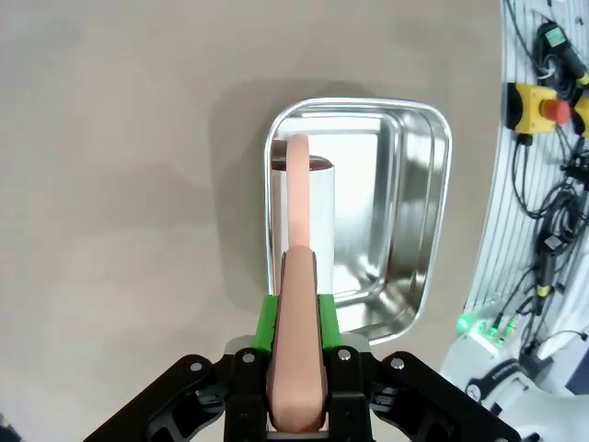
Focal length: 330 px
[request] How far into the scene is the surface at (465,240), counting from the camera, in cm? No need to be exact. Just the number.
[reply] 32
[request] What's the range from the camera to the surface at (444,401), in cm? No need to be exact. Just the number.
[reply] 8
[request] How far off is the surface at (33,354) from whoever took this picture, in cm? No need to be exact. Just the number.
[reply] 23
